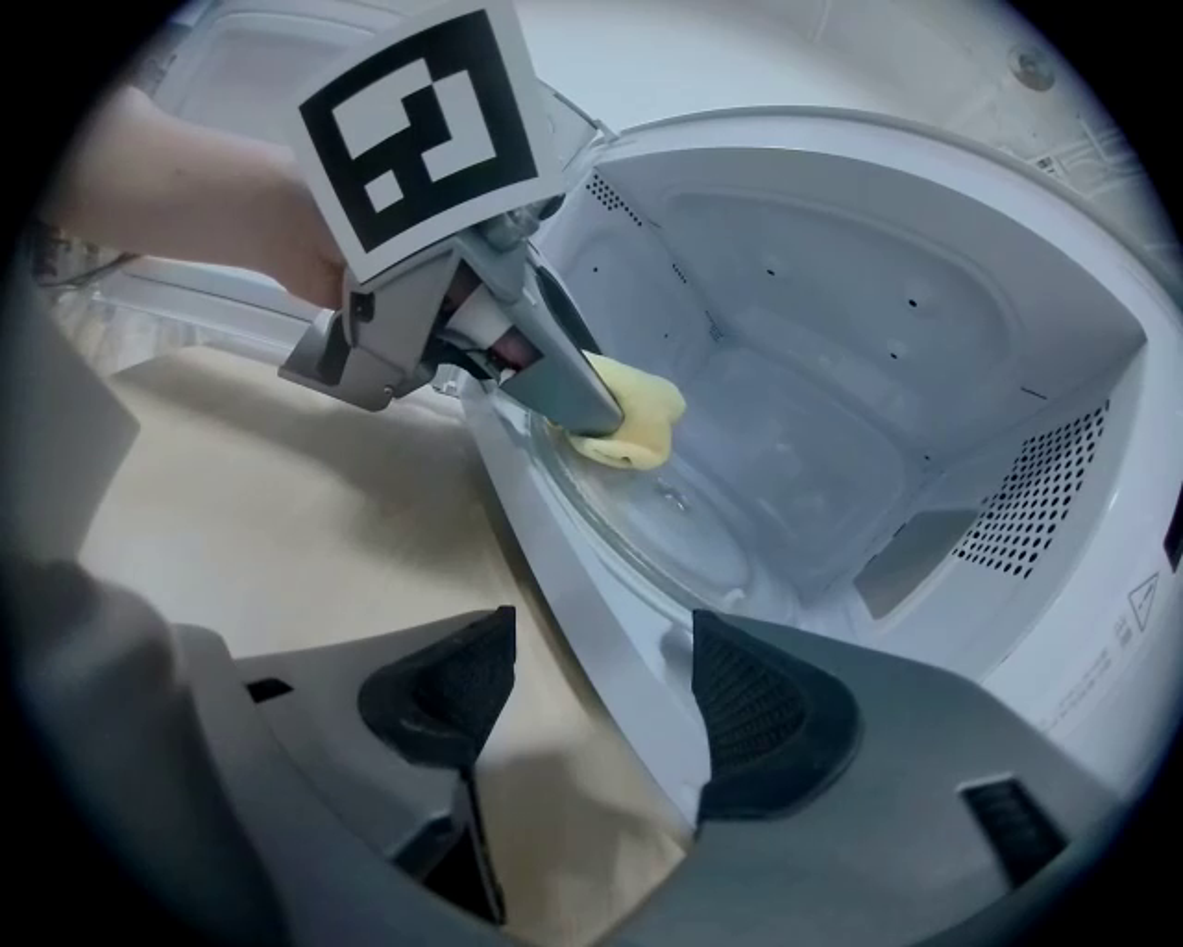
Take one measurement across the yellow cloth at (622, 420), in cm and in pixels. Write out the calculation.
Actual size ≈ 6.1 cm
Edge pixels: (608, 465), (639, 370)
Apparent size = sqrt((639 - 608)^2 + (465 - 370)^2) = 100 px
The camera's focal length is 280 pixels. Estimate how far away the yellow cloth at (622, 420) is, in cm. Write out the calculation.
Distance from the camera = focal length * actual size / apparent size = 280 * 6.1 / 100 = 17.1 cm
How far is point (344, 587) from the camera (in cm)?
8.4
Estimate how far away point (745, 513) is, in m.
0.30
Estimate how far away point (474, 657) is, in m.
0.07
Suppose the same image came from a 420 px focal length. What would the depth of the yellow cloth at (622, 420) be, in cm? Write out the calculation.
Distance from the camera = focal length * actual size / apparent size = 420 * 6.1 / 100 = 25.6 cm
